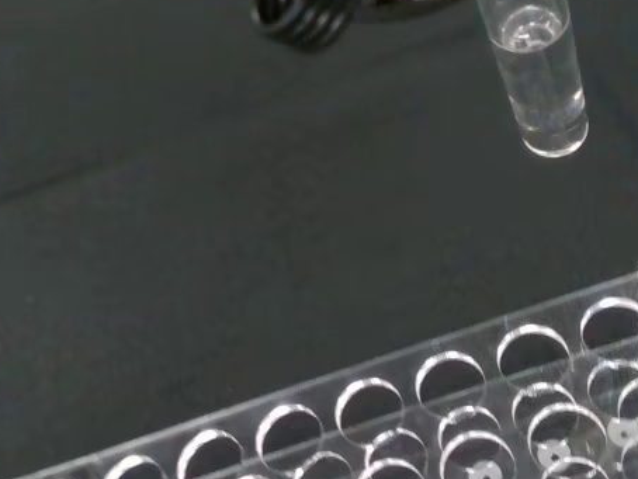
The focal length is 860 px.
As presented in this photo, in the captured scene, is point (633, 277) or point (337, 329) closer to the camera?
point (633, 277)

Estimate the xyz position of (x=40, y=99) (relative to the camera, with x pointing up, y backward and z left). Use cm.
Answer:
(8.1, -49.9, 16.0)

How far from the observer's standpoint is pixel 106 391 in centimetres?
36.5

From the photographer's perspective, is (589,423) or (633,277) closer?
(633,277)

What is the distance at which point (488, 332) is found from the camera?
0.254m

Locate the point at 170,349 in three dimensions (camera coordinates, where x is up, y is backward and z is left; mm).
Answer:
(-46, -368, 63)

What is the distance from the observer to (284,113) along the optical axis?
1.428ft

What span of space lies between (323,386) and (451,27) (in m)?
0.246

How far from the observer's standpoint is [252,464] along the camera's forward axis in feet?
1.061

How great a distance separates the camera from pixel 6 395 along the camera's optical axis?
378mm

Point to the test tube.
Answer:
[534,61]

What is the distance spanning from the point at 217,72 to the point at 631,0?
0.713ft

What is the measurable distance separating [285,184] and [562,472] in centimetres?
18.4

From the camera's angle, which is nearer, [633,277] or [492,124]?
[633,277]

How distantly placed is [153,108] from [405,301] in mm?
197

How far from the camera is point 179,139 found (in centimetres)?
44.5

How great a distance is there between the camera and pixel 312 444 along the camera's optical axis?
320mm

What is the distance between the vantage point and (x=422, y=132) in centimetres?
40.1
